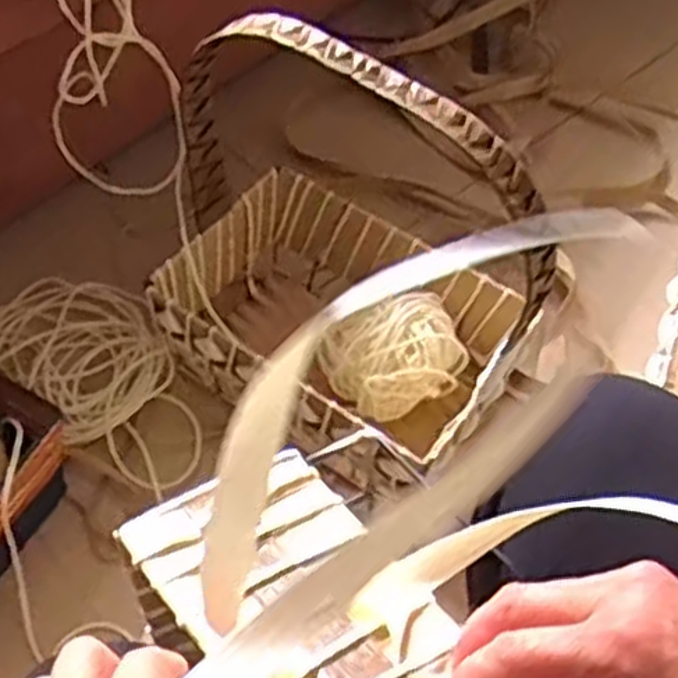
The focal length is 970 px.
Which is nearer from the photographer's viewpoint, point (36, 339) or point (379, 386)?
point (379, 386)

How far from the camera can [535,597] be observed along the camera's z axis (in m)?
0.384

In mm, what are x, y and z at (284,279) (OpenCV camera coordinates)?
(-66, -72, 1177)

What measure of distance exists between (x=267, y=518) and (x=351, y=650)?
0.083m

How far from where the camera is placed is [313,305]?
46.35 inches

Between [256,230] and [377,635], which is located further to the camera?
[256,230]

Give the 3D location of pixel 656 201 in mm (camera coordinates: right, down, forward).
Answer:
(418, -182, 1301)

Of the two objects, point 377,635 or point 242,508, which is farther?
point 377,635

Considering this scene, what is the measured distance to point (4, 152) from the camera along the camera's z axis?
3.664 feet

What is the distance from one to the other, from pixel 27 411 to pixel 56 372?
0.515 feet

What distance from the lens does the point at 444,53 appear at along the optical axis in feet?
4.725

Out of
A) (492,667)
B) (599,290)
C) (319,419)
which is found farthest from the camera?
(599,290)

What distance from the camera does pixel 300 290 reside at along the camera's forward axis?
1.176m

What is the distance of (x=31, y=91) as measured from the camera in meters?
1.072

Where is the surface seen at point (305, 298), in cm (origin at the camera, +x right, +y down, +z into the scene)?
(-4.1, -4.9, 117.8)

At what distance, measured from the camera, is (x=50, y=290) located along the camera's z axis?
3.736ft

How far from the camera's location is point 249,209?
43.32 inches

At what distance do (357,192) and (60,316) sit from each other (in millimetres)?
446

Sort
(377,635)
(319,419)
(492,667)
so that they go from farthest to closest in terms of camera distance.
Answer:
1. (319,419)
2. (377,635)
3. (492,667)

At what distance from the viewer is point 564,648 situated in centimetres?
35.7

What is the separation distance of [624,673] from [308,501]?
0.188 m
